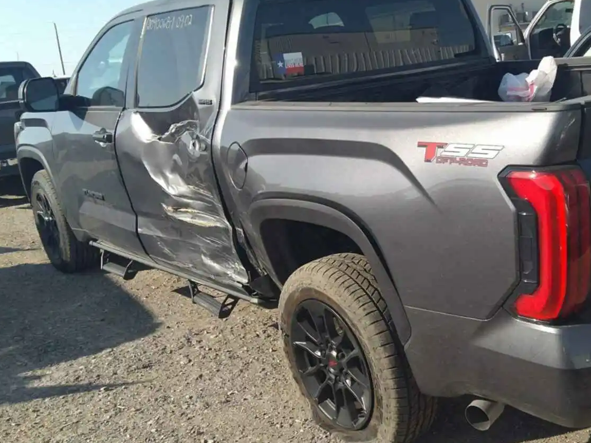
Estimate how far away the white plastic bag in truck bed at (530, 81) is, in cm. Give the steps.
Opposite edges: (501, 79), (555, 79)
True size ≈ 29.2 cm
Apparent size = 555 - 501 = 54 px
Focal length ≈ 760 px
Distance = focal length * true size / apparent size = 760 * 29.2 / 54 = 411.0 cm
